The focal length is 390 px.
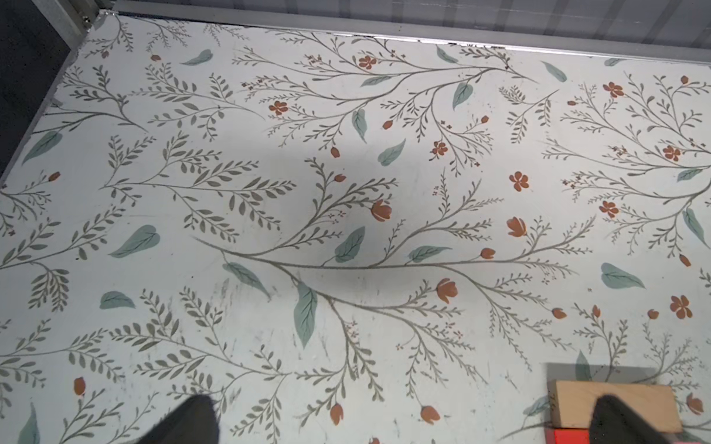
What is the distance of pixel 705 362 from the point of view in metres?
0.252

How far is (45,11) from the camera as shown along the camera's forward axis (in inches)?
15.71

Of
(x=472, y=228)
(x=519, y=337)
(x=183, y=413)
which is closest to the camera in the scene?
(x=183, y=413)

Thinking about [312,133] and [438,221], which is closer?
[438,221]

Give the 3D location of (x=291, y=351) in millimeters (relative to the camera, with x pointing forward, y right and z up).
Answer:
(269, -39, -77)

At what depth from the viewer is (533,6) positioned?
380 mm

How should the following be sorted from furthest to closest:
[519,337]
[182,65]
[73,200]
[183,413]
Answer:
1. [182,65]
2. [73,200]
3. [519,337]
4. [183,413]

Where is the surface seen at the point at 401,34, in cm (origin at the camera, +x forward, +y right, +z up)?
(38.1, 4.7, 17.7)

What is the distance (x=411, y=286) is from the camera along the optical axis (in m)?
0.281

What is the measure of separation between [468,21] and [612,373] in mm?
341

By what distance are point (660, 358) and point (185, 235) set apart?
1.122 ft

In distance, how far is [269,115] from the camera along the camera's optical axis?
34.4 centimetres

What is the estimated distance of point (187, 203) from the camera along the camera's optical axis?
0.313m

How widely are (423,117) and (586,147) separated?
0.145m

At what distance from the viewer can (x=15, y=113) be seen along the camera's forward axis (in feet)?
1.267

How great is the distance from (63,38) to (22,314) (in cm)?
27.4

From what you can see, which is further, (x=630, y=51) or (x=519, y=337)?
(x=630, y=51)

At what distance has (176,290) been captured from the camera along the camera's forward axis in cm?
28.7

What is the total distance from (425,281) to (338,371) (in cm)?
8.0

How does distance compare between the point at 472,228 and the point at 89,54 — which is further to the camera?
the point at 89,54

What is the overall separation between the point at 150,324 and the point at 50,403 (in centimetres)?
6.2

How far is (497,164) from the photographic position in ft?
1.044

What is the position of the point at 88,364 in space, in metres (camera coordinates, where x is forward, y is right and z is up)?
(0.272, -0.162, -0.081)
